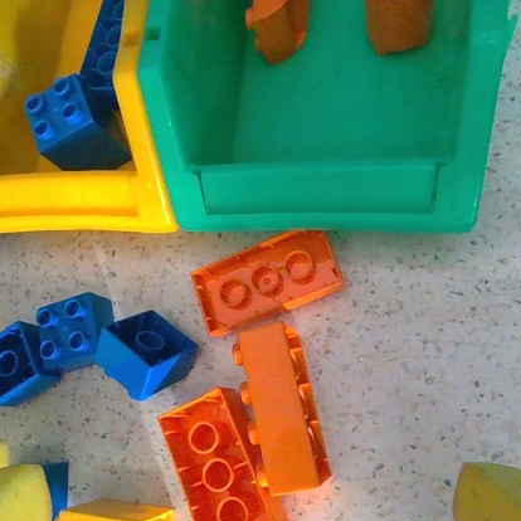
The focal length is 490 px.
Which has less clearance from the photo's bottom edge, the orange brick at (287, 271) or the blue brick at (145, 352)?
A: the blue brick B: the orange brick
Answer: A
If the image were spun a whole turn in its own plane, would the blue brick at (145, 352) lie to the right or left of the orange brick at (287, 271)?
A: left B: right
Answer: A
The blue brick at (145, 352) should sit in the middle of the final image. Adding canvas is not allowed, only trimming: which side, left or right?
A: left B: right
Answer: B
